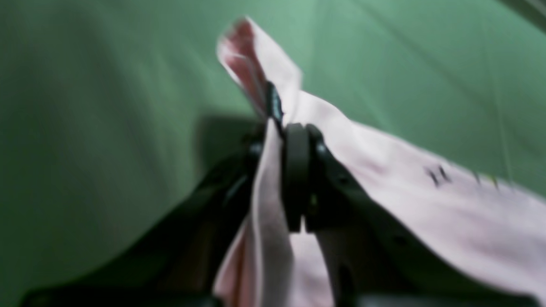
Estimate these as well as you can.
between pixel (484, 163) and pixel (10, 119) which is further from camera Pixel (484, 163) is the farther one.
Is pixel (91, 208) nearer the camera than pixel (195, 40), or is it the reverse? Pixel (91, 208), by the look of it.
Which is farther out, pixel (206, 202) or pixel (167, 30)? Pixel (167, 30) sits farther back.
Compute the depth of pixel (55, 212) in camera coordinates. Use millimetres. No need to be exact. 157mm, roughly.
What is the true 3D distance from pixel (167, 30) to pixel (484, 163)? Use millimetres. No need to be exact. That's roughly 336mm.
